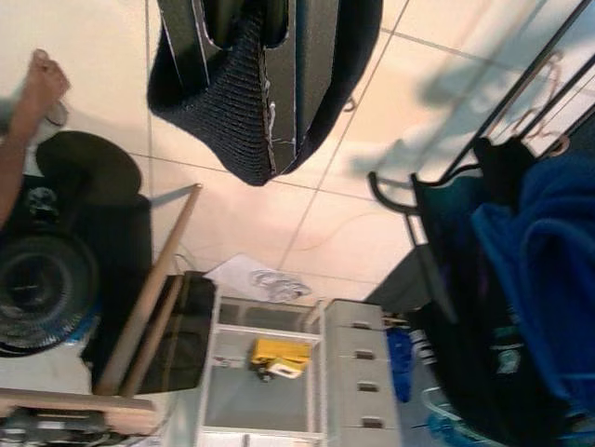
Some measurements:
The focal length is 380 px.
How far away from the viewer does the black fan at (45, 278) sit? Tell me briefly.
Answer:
Close to 36.5 in.
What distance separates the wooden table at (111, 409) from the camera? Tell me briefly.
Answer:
Looks like 35.0 in.
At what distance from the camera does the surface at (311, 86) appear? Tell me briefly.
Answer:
The camera is 2.7 in from the surface at (311, 86).
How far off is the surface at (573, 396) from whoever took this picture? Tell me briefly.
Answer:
It's 20.4 in away.
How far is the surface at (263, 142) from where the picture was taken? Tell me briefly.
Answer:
Roughly 3.1 in.
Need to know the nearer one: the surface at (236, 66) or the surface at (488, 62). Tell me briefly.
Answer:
The surface at (236, 66).
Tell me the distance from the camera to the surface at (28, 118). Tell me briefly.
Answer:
I'd say 36.5 in.
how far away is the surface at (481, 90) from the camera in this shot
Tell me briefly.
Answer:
I'd estimate 38.3 in.
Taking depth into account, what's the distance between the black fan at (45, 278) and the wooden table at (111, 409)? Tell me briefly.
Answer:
14.0 in or so.
